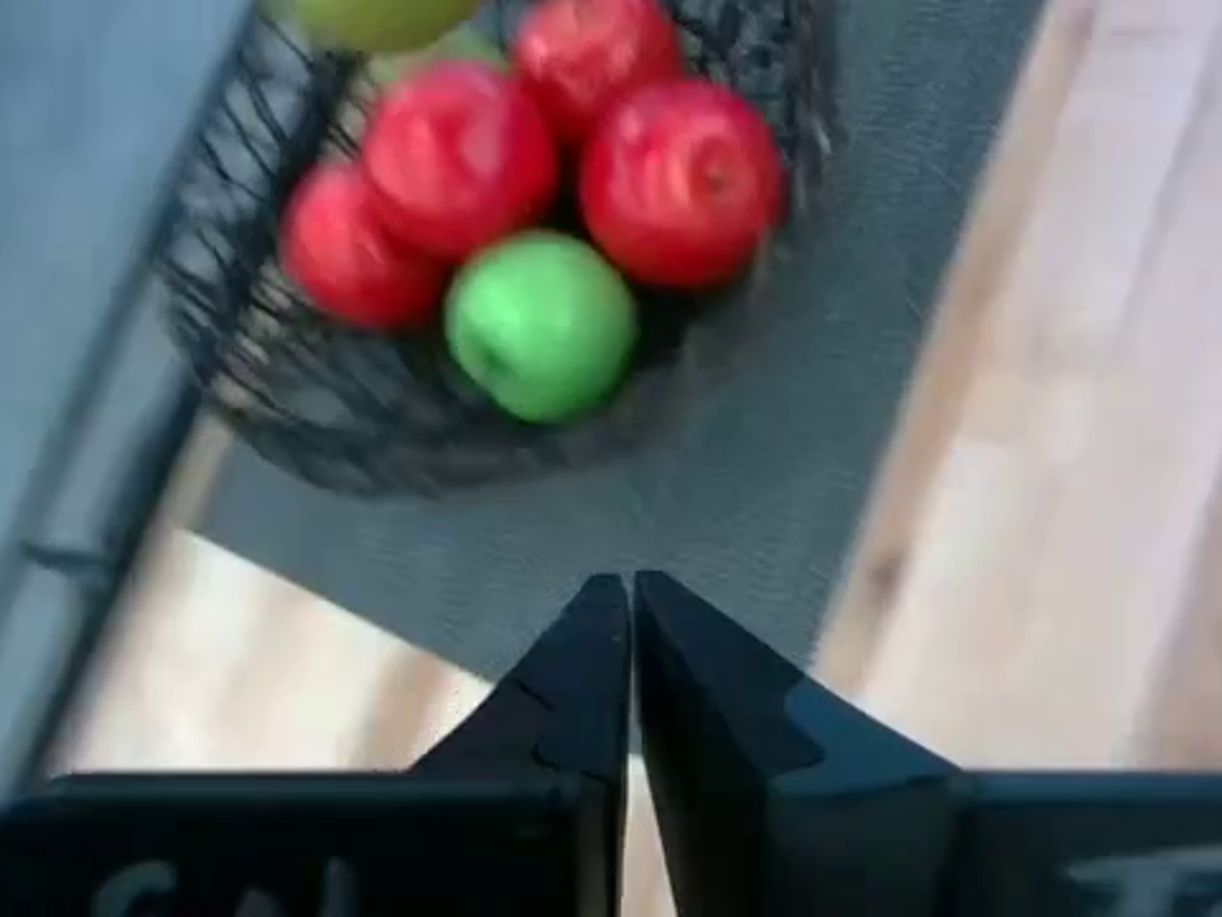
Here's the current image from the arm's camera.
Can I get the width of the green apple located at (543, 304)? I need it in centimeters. 8.0 cm
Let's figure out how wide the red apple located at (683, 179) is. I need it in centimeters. 8.0 cm
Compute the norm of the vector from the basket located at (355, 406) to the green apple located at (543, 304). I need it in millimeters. 145 mm
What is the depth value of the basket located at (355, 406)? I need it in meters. 0.433 m
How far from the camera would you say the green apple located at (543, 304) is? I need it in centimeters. 33.2 cm
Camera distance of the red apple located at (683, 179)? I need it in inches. 12.3 in
